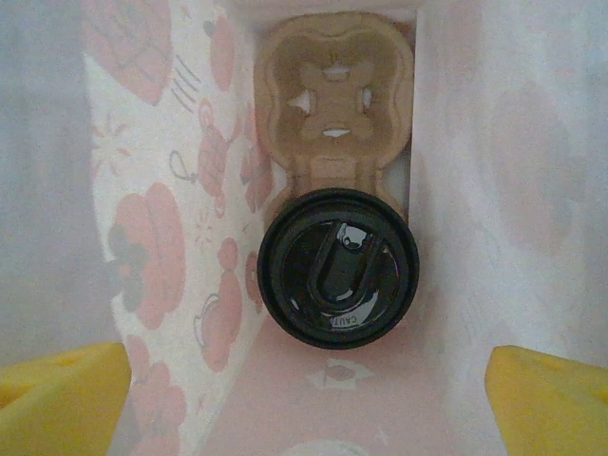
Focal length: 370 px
With the least rotation, the arm should get the bag near (161,237) off the edge of the image. Should the camera yaw left or right? right
A graduated filter darkens the photo progressively toward its bottom edge. Which of the carrier near (334,161) or the lid near (336,271) gets darkened more? the lid
